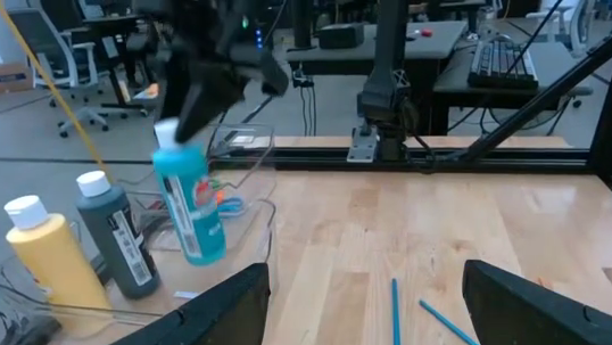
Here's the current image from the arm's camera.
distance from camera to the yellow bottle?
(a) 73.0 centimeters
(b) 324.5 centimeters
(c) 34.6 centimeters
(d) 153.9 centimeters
(c)

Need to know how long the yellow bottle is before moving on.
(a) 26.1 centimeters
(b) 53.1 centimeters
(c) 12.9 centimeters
(c)

